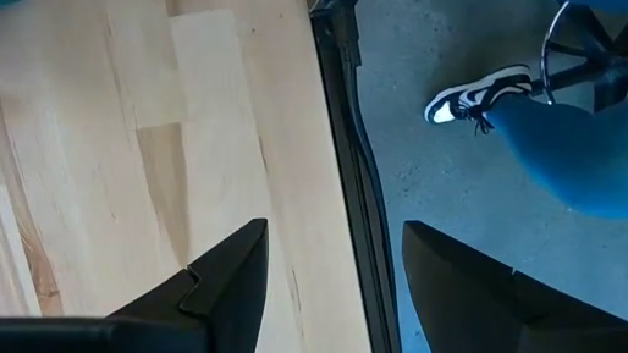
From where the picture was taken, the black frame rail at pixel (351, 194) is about 291 mm away.
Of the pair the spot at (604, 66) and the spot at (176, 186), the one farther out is the spot at (604, 66).
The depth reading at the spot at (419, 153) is 1174 mm.
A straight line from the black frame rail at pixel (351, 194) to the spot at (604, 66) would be 1141 mm long.
